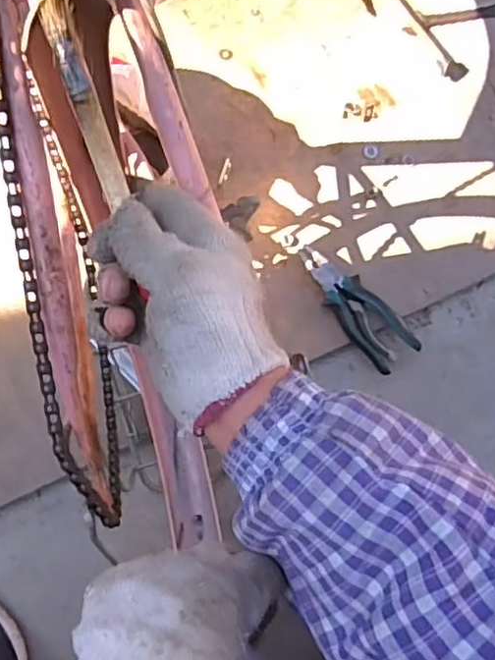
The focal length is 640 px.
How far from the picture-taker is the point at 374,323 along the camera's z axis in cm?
84.5

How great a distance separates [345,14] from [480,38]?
19.1 cm

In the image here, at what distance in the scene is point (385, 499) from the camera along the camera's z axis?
0.926 ft

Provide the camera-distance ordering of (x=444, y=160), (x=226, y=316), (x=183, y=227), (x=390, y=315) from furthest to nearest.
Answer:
1. (x=444, y=160)
2. (x=390, y=315)
3. (x=183, y=227)
4. (x=226, y=316)

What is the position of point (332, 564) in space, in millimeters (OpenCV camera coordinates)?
(39, 110, 298)

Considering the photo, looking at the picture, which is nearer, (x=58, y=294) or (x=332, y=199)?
(x=58, y=294)

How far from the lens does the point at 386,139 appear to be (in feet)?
2.954

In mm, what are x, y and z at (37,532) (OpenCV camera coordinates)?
(-254, 246, 745)

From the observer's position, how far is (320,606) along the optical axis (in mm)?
315

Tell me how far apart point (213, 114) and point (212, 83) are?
4.0 cm

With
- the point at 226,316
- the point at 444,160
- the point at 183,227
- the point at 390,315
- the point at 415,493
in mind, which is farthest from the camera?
the point at 444,160

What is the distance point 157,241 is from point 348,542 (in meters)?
0.178

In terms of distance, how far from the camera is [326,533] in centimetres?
29.0

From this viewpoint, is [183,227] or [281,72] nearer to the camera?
[183,227]

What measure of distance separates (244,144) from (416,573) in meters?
0.710

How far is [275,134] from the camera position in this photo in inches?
34.88

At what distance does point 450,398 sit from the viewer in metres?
0.860

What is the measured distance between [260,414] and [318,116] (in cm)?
67.3

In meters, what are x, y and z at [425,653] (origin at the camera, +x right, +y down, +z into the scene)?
(0.074, 0.136, 0.268)

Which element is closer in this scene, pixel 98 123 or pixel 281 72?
pixel 98 123

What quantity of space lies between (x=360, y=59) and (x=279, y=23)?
128 mm

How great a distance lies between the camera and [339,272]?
0.826 metres

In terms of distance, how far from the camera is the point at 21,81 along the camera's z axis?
13.75 inches
